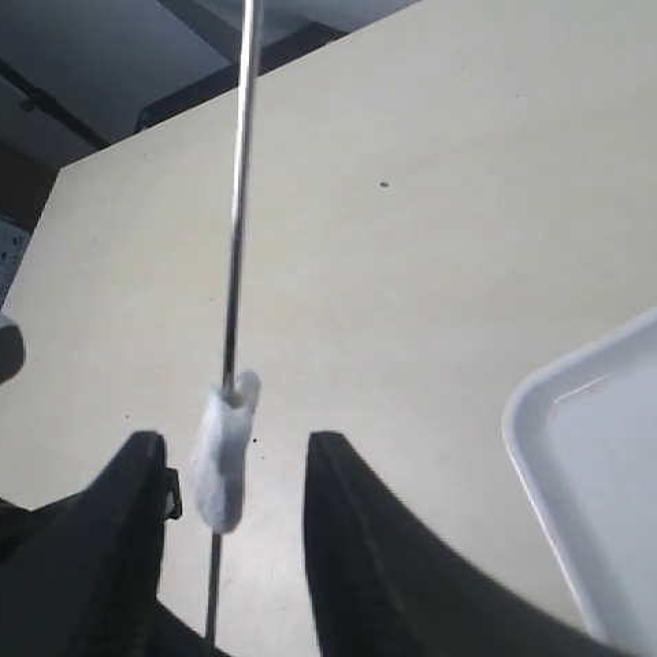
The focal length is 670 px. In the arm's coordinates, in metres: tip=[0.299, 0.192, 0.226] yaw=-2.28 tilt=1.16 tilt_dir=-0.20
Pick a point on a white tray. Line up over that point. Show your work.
White tray: pixel (593, 420)
Going straight down, the gripper lands: right of the picture
Gap right in the picture ≈ -0.016 m
Gap up in the picture ≈ 0.088 m
Picture right, in the arm's axes = (cos(yaw), sin(yaw)) = (cos(-2.28), sin(-2.28)) = (-0.651, -0.759)
Picture up, in the arm's axes = (-sin(yaw), cos(yaw)) = (0.759, -0.651)
Move = gap right × picture right + gap up × picture up = -0.016 × (-0.651, -0.759) + 0.088 × (0.759, -0.651) = (0.077, -0.045) m
Goal = tip + move = (0.299, 0.192) + (0.077, -0.045) = (0.376, 0.147) m
Length of the move = √(0.077² + (-0.045)²) = 0.089 m
Lined up before the move (within 0.02 m)? 0.089 ≥ 0.02, so no
